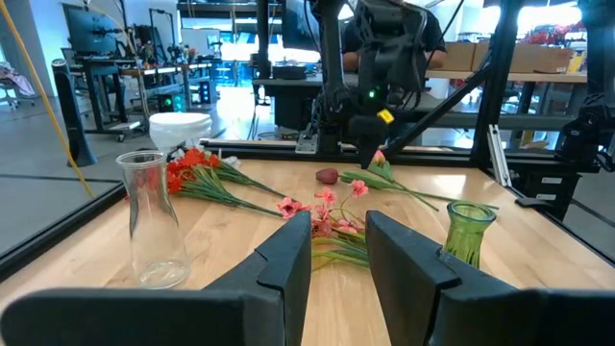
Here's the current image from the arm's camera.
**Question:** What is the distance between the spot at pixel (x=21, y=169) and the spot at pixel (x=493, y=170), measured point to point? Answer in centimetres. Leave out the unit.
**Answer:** 403.4

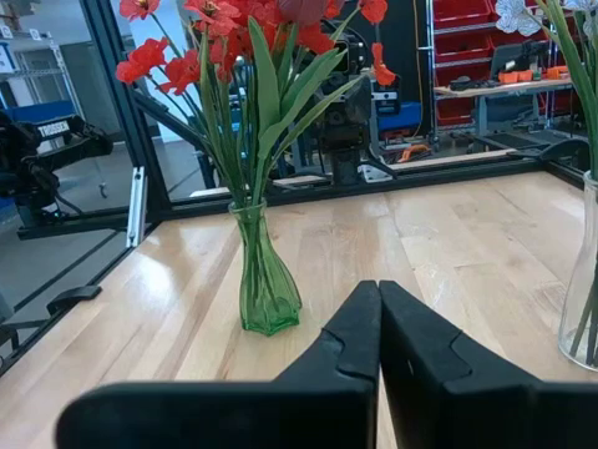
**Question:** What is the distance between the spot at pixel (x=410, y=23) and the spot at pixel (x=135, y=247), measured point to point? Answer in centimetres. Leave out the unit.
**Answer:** 349.3

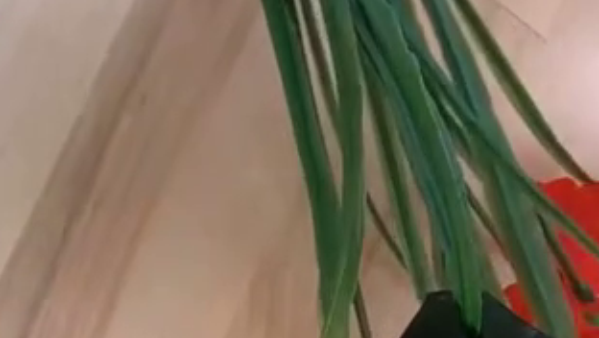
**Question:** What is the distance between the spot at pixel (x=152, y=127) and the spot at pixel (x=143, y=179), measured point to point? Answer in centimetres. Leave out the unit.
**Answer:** 1.0

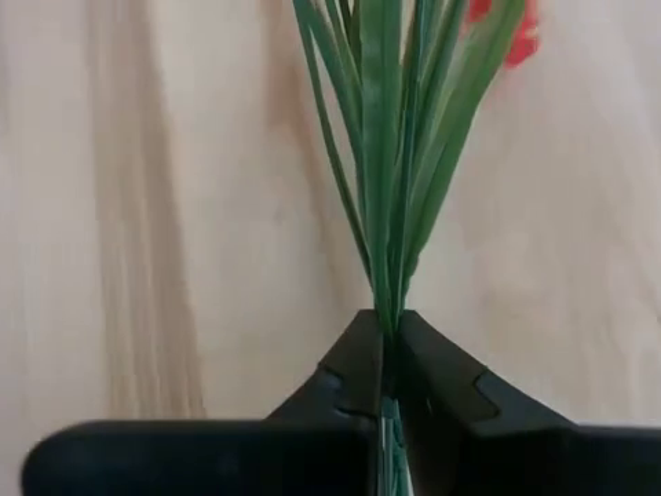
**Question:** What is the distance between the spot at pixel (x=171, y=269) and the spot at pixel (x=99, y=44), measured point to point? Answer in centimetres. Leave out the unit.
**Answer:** 8.0

